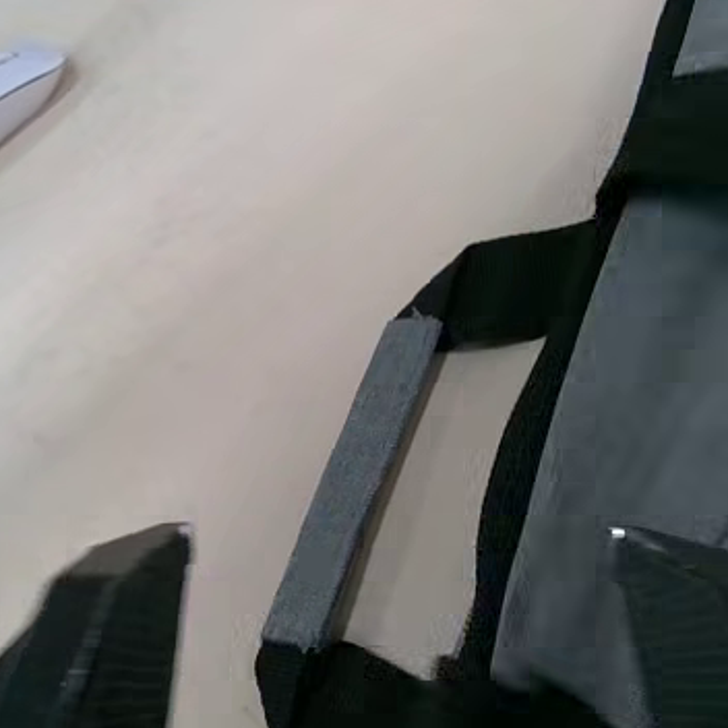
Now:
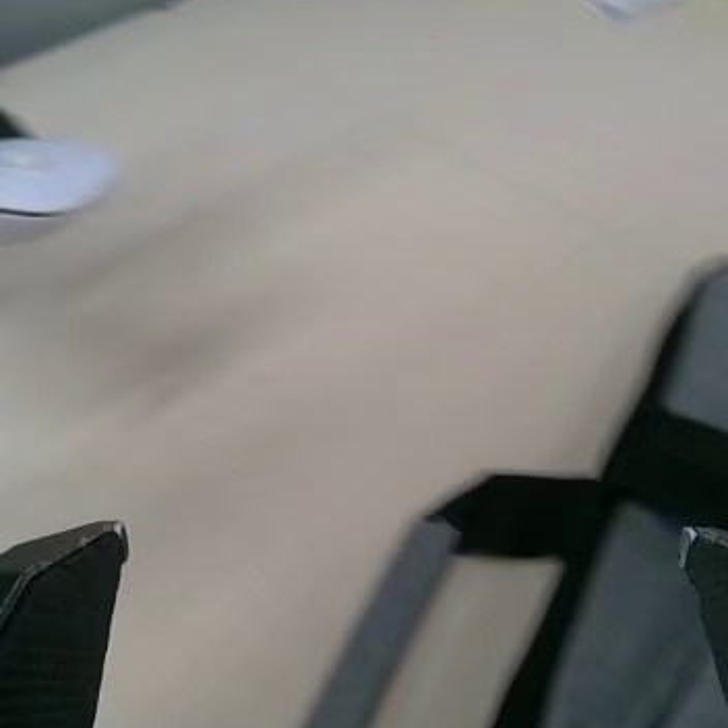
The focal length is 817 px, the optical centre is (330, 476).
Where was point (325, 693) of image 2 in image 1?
[300, 542]
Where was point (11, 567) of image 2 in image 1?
on the gripper
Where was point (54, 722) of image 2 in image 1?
on the gripper
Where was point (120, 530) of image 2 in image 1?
on the gripper
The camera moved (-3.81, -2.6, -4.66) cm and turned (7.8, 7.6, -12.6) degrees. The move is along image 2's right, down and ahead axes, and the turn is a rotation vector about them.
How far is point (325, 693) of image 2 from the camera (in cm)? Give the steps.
Same point in image 1: (300, 542)
Lens distortion: small
Without the rotation = (300, 542) rotated by (-7.8, -7.6, 12.6) degrees = (163, 636)
Shift in x = 163 - 325 = -162 px
Pixels from centre = 163 - 330 = -167 px
Depth = (focal length * move right - pixels from centre * move ahead) / shift = (817 * (-3.81) - (-167) * (-4.66)) / (-162) = (-3112.77 - 778.22) / (-162) = -3890.99 / (-162) = 24.0 cm
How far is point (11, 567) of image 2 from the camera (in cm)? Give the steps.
Same point in image 1: it moves with the camera, so can't triangulate
Estimated depth ≈ 7.9 cm
